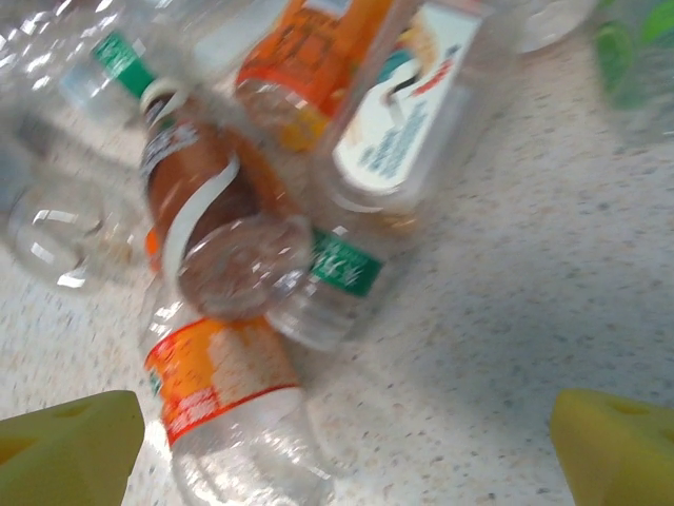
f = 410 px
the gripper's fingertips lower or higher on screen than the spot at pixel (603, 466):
higher
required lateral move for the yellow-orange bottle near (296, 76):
left
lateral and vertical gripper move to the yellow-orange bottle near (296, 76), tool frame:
21 mm to the left, 63 mm up
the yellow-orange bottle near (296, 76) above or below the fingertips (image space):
above
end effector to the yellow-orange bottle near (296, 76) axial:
135 mm
